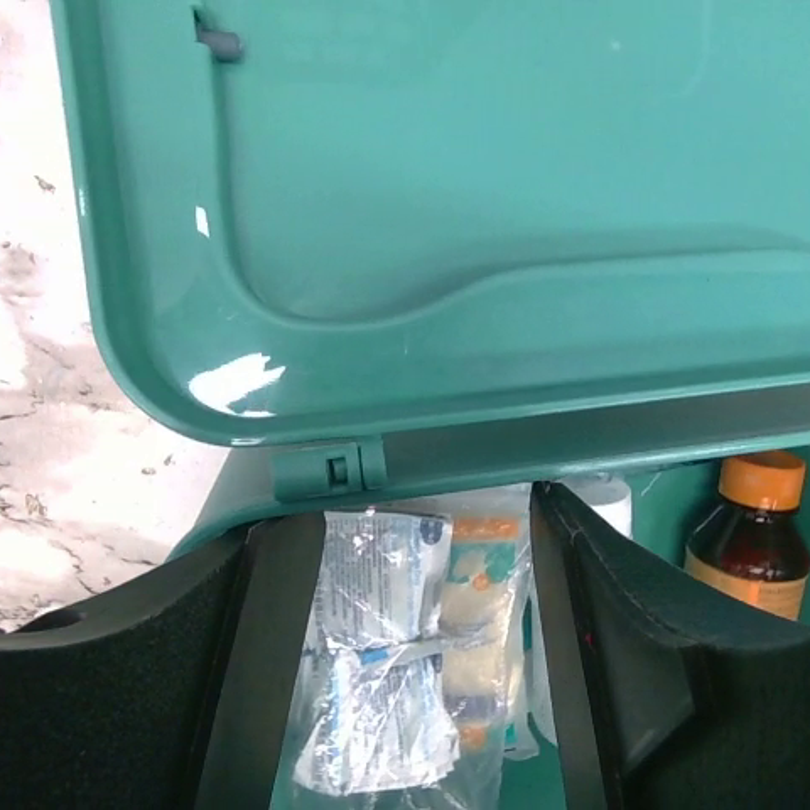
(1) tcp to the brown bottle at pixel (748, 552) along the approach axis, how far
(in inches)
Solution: ~1.3 inches.
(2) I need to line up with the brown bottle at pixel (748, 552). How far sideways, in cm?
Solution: Right by 11.4 centimeters.
